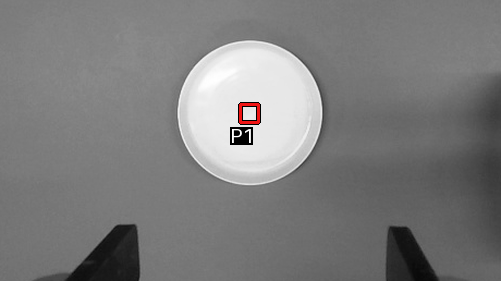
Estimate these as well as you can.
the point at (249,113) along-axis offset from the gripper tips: 39 cm
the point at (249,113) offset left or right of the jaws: left by 4 cm
